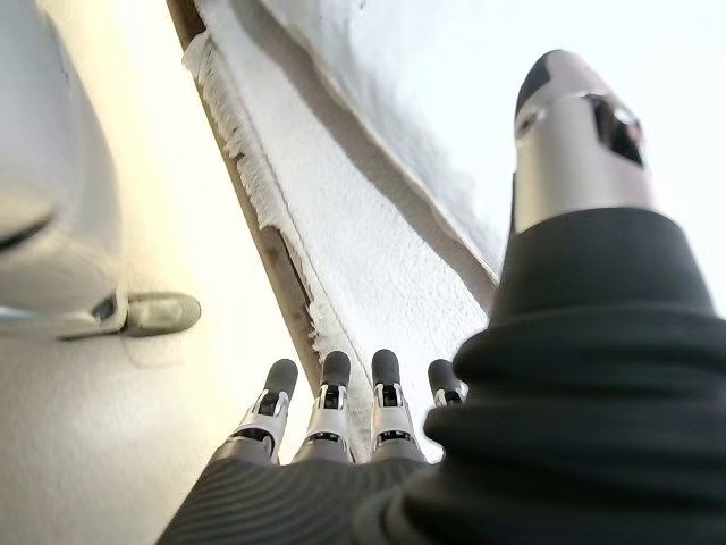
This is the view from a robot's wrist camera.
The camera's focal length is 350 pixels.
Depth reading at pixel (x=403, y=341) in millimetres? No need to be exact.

410

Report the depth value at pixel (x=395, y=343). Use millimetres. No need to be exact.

410

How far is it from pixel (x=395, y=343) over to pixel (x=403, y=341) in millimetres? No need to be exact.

10

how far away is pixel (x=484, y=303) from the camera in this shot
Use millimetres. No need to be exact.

410

